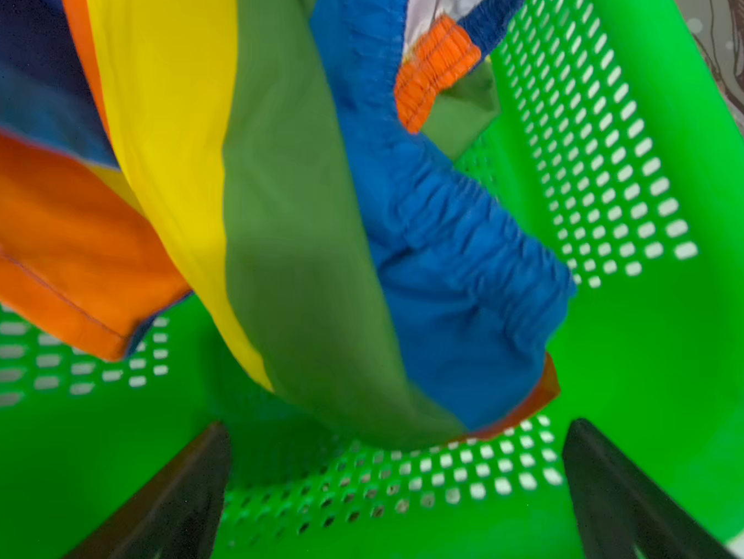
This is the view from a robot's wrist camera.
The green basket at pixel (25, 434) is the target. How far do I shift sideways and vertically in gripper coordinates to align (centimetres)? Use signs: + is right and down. (-12.0, 2.2)
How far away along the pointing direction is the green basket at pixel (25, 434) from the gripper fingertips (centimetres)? 1.8
